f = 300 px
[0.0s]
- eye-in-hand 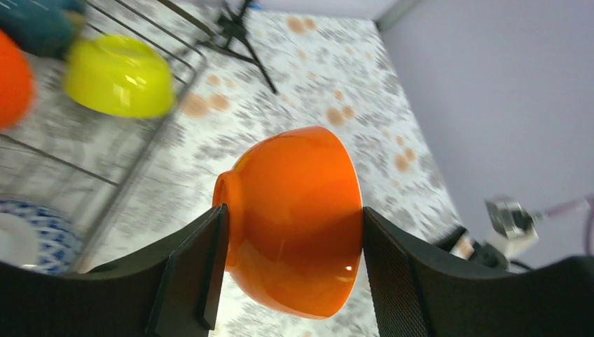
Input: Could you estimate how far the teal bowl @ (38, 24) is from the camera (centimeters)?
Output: 27.5 cm.
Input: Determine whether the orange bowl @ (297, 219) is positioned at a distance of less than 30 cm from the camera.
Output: Yes.
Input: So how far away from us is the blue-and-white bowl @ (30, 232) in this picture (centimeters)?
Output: 25.3 cm.
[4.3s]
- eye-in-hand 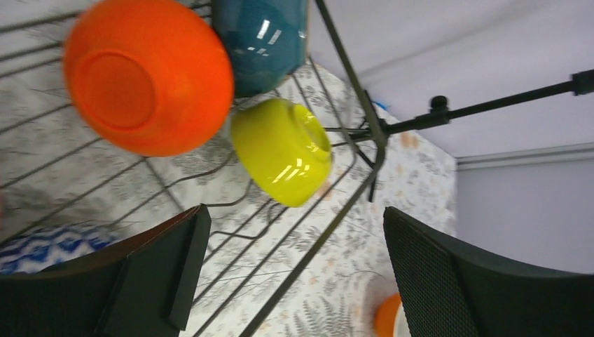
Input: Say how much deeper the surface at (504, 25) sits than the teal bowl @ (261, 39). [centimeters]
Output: 11.4 cm.
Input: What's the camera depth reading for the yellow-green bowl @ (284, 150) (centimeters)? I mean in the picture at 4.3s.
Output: 25.3 cm.
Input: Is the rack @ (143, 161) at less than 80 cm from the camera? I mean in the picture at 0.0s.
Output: Yes.
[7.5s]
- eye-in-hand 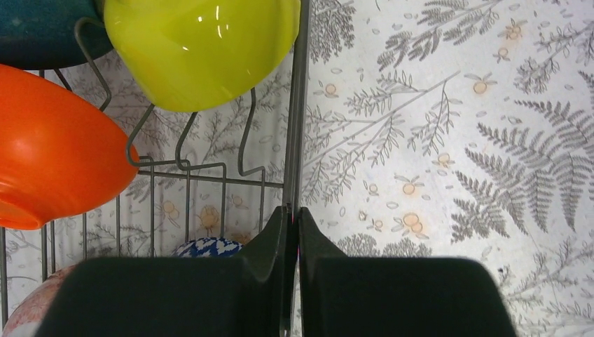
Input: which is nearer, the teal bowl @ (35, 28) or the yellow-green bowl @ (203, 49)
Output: The yellow-green bowl.
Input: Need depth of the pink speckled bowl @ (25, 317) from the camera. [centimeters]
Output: 20.7 cm.
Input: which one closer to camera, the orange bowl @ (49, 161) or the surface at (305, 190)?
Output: The orange bowl @ (49, 161).
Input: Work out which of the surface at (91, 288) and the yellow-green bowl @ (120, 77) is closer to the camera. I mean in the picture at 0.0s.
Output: The surface at (91, 288).
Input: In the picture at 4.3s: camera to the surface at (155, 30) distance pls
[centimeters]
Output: 17.5 cm.
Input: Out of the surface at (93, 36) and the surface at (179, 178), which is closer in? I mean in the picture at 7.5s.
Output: The surface at (93, 36).
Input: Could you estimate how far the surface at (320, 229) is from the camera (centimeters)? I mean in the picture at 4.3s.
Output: 41.6 cm.
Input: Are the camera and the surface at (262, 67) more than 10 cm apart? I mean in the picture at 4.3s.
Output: Yes.
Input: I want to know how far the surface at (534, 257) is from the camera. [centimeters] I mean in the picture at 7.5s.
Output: 22.1 cm.
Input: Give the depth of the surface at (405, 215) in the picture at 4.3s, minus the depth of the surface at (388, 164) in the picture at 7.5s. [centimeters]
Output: -10.7 cm.
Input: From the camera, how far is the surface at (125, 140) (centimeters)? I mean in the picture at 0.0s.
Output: 37.9 cm.
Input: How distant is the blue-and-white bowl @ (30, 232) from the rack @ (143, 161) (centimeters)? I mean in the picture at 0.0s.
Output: 14.8 cm.
